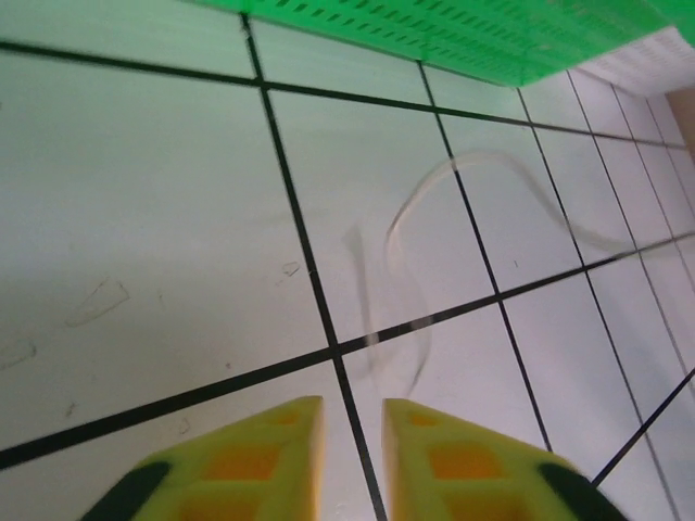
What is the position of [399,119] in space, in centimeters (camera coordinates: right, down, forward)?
(2.5, -6.6, 19.9)

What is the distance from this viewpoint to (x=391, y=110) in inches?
7.79

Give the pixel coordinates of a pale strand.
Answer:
[477, 160]

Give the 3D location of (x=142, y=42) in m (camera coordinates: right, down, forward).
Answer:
(-0.064, -0.069, 0.133)

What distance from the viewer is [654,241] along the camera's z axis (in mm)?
359

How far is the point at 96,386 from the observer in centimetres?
10.1

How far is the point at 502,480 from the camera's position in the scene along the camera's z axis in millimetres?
61

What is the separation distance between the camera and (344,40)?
191mm

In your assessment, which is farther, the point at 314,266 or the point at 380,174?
the point at 380,174

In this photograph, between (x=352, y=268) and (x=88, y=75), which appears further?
(x=352, y=268)

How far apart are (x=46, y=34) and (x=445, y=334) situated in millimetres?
165

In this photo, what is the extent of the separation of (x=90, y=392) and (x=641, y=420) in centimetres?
29.1

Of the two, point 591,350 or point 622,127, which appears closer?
point 591,350

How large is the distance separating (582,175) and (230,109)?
26.7 cm

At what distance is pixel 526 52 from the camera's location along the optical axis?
0.711 ft

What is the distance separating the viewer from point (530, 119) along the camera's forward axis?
283 millimetres

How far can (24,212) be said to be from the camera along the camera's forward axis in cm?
10.2

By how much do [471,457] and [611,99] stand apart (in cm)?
44.4
